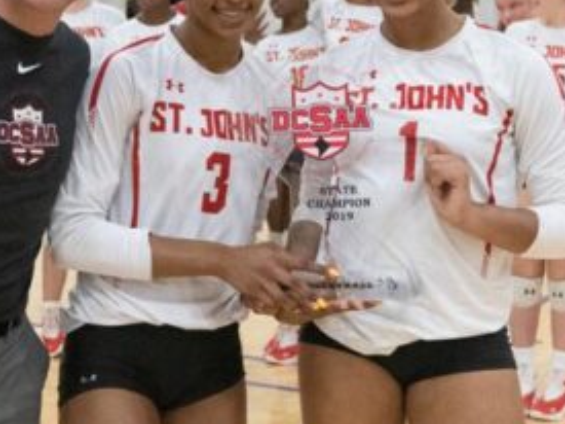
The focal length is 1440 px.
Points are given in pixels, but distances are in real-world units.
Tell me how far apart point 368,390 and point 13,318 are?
0.73m

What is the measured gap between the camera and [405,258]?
9.57ft

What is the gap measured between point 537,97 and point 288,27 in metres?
4.33

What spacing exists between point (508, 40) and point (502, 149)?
0.23 meters

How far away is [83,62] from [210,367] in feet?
2.18

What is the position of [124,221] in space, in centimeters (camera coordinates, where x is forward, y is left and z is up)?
(292, 32, -2)

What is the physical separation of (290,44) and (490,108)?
12.9ft

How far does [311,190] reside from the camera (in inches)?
118

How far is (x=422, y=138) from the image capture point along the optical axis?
2.93 m

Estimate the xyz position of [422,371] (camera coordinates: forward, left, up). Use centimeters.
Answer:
(291, -28, -32)

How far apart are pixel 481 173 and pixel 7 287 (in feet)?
3.23

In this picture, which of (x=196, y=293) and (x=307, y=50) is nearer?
(x=196, y=293)

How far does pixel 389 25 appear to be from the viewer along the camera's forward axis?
3.01 meters

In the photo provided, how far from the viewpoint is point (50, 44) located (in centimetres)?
275

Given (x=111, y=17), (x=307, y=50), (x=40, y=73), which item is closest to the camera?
(x=40, y=73)

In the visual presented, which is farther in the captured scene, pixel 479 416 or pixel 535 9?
pixel 535 9

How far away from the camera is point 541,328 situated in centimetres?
851

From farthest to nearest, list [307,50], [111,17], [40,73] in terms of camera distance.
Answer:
[111,17]
[307,50]
[40,73]

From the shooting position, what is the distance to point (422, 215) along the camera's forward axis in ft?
9.59

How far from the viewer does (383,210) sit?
2.92 m

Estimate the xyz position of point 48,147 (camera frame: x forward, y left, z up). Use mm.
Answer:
(2717, 446, 123)

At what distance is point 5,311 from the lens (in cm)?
275

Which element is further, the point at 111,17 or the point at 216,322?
the point at 111,17
